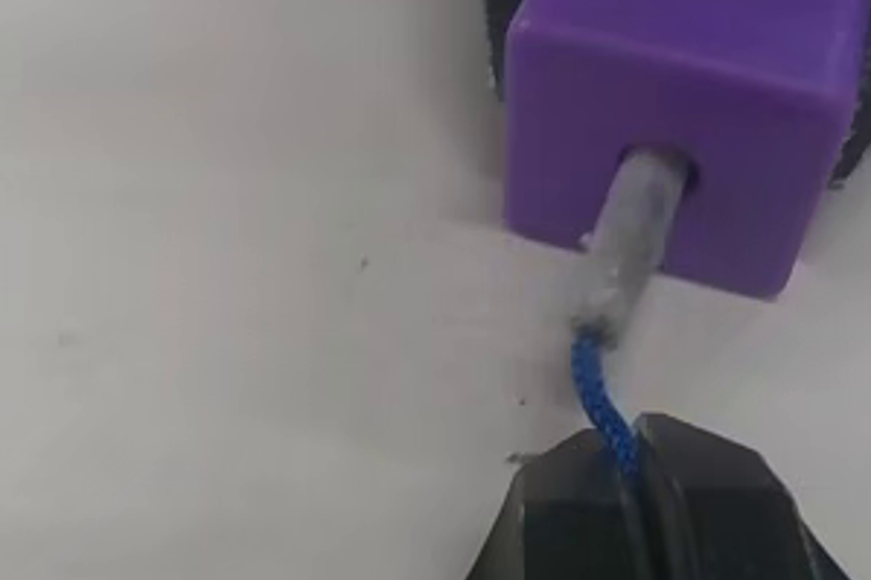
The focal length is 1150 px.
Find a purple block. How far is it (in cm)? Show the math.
Location: (694, 10)
Endpoints: (516, 15), (855, 100)
Span in pixels = sqrt((855 - 516)^2 + (100 - 15)^2) = 349 px
Actual span: about 2.8 cm
Distance = focal length * actual span / span in pixels = 1150 * 2.8 / 349 = 9.2 cm
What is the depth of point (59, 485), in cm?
9.6
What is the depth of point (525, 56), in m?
0.093
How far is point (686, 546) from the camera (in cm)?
7.3
